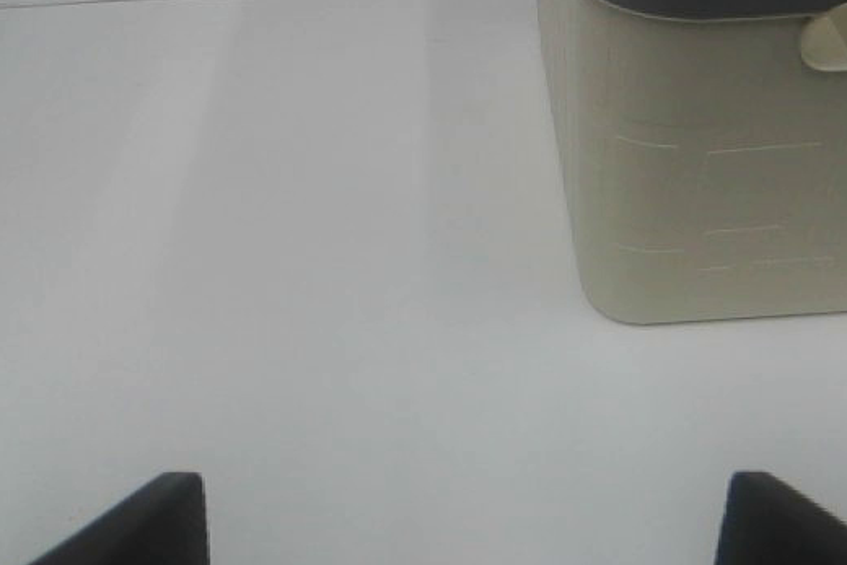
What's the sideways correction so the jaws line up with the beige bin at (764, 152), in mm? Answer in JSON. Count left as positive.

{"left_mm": -126}

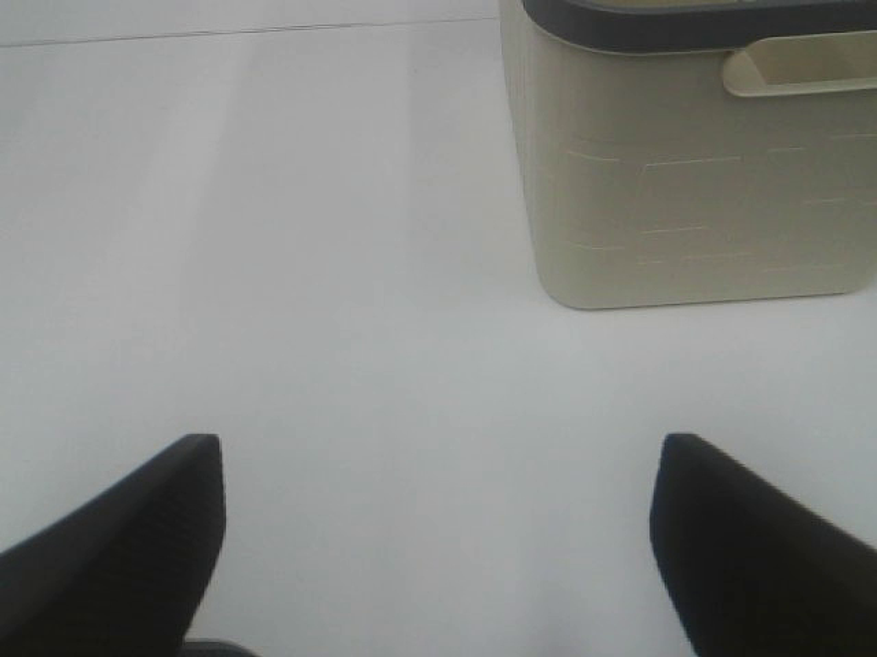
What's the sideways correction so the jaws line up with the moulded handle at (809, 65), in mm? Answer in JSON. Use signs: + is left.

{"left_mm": -167}

